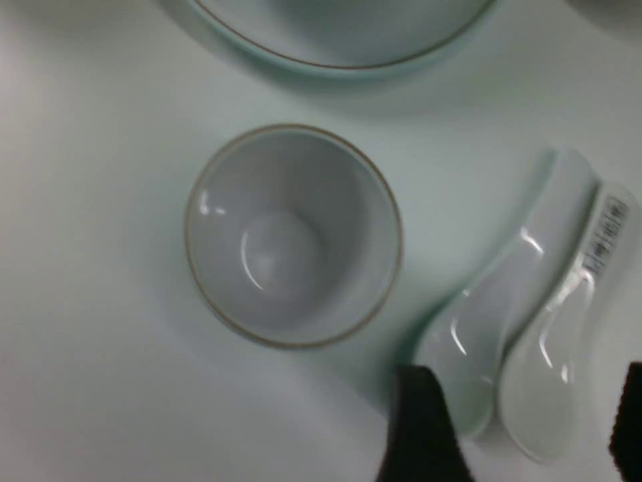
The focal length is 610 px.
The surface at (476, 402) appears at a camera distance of 272 millimetres.
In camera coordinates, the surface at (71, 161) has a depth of 270 millimetres.
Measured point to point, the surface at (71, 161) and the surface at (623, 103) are 262 millimetres apart.
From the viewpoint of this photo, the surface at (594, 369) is 282 millimetres away.
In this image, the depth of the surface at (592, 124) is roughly 298 millimetres.
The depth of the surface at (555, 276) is 285 millimetres.
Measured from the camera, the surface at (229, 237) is 268 millimetres away.
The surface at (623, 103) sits 301 millimetres from the camera.
